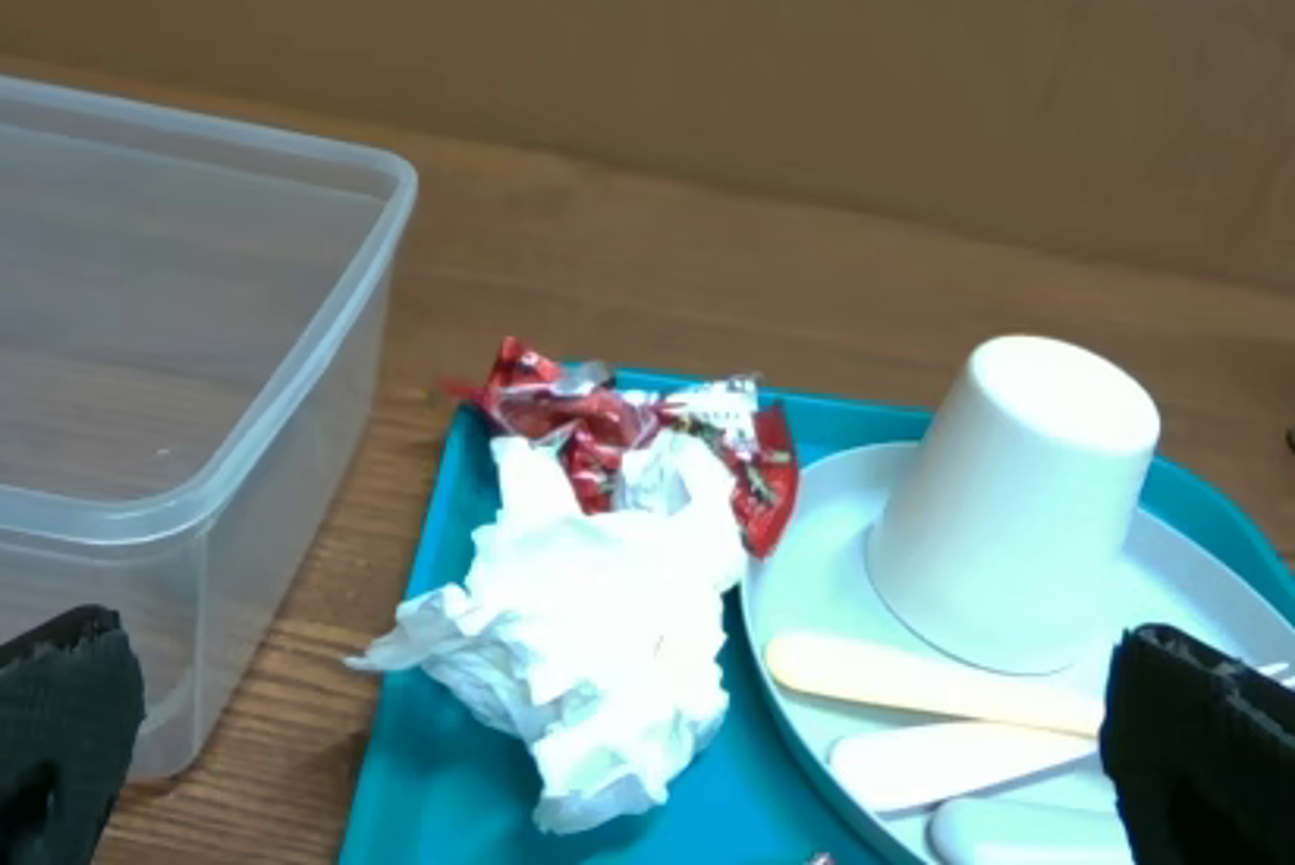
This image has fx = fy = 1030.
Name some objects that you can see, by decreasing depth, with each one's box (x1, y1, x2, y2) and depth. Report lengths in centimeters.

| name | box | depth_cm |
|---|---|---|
| red foil wrapper | [453, 337, 798, 557] | 34.7 |
| white cup | [868, 337, 1160, 673] | 29.9 |
| white plastic utensil | [764, 629, 1103, 739] | 29.4 |
| white plastic utensil | [827, 720, 1097, 815] | 27.2 |
| crumpled white tissue | [349, 431, 745, 834] | 24.6 |

